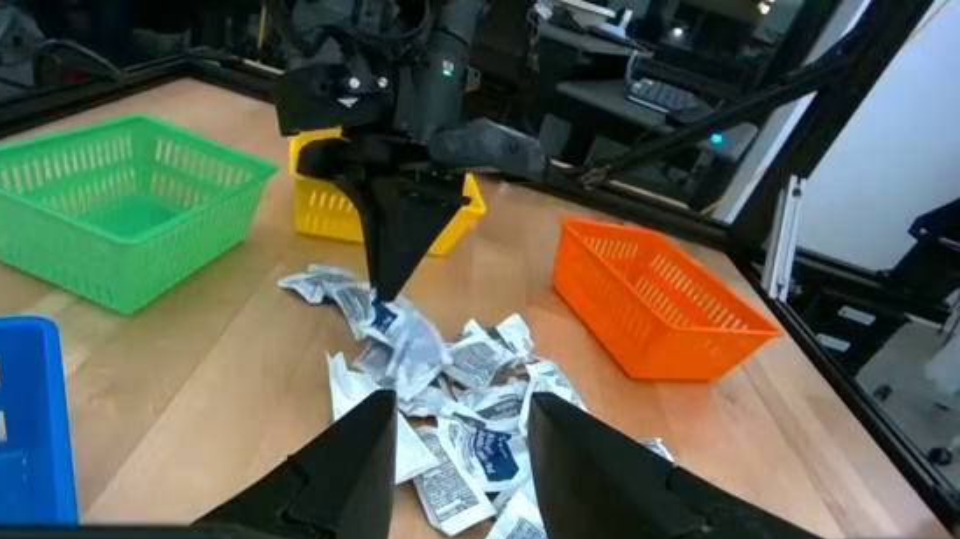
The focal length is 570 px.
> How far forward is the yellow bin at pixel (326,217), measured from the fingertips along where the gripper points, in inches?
12.6 in
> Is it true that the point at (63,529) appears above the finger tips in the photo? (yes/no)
no
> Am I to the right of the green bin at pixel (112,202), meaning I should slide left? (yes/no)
yes
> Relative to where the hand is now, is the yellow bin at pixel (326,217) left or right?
left
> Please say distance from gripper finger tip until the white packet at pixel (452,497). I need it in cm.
15.4 cm
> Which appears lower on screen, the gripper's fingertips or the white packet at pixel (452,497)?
the white packet at pixel (452,497)
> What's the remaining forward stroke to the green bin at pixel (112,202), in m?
0.305 m
